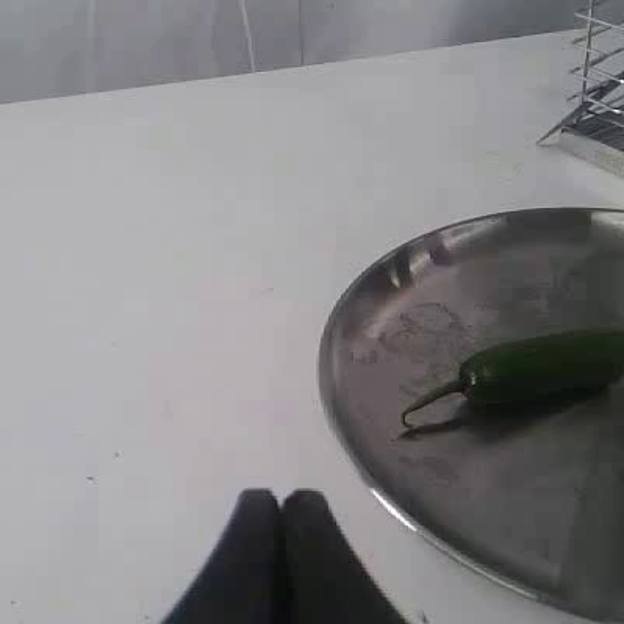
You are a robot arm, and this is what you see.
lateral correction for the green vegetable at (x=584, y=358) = right
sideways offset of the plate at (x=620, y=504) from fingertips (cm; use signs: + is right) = +12.8
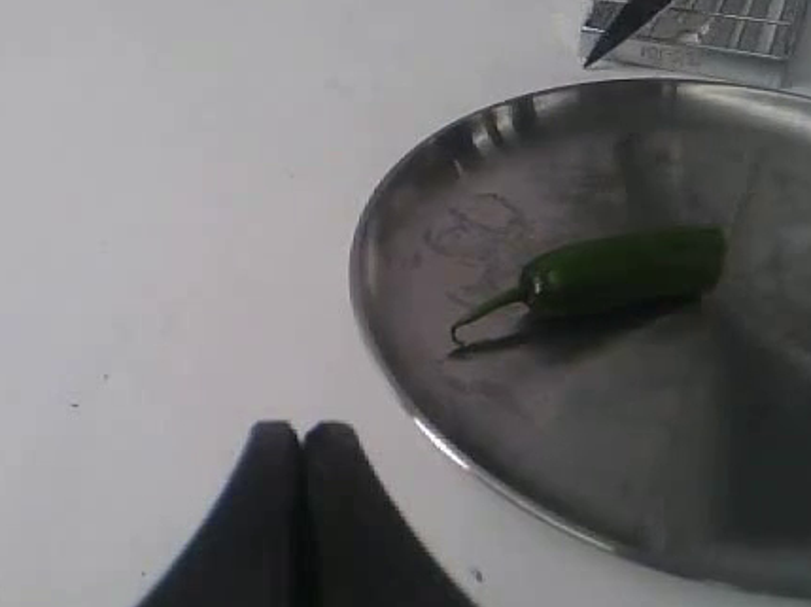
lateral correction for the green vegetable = right
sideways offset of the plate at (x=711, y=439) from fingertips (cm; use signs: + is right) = +12.8
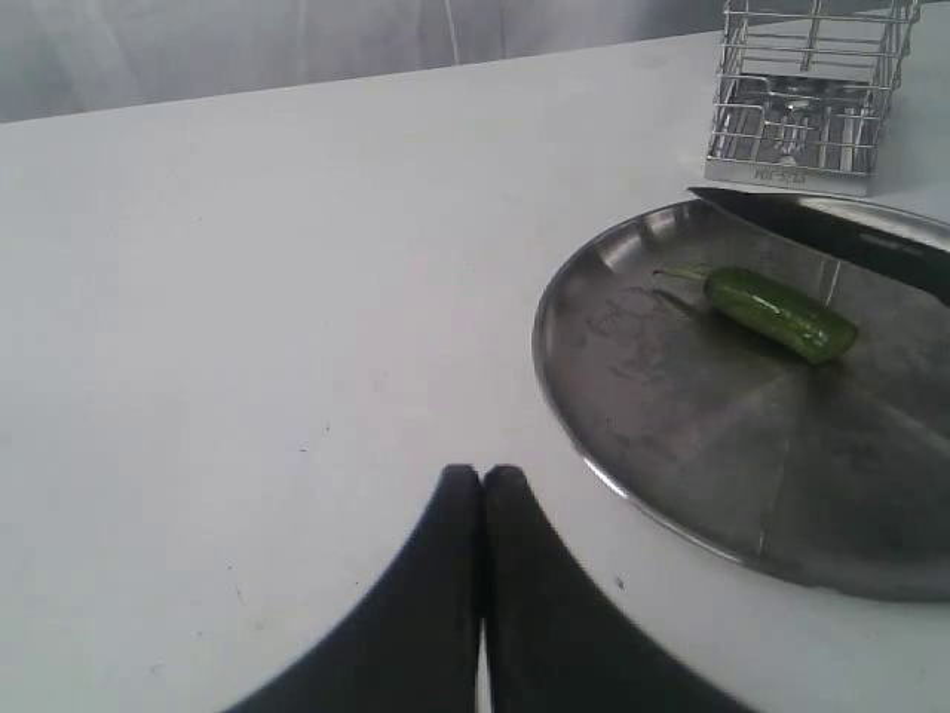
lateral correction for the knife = right
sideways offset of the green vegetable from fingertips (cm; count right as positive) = +13.4
